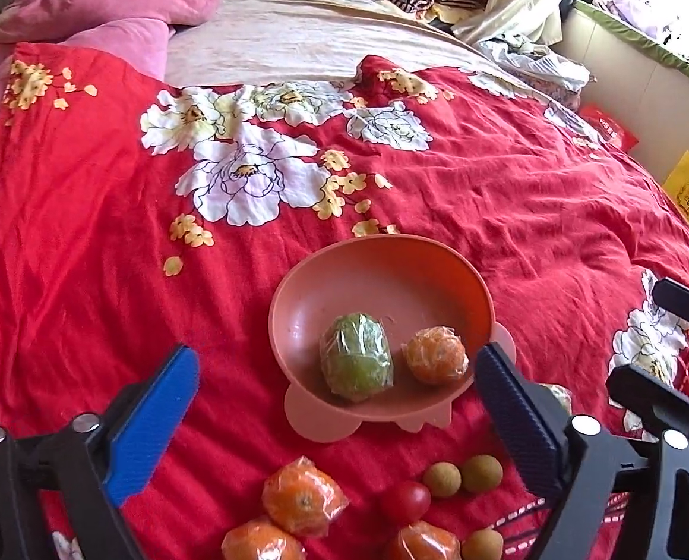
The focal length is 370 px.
nearest to cam (the wrapped orange at (437, 354)|the red flowered bedspread at (454, 205)): The wrapped orange.
point (585, 205) depth beyond the cherry tomato at (405, 500): 0.153 m.
the wrapped green fruit at (357, 356) distance from lens: 0.212 m.
the pink bowl at (310, 288) vs point (535, 456) nearer: Point (535, 456).
point (535, 456) to the cherry tomato at (405, 500) straight line: 0.134 m.
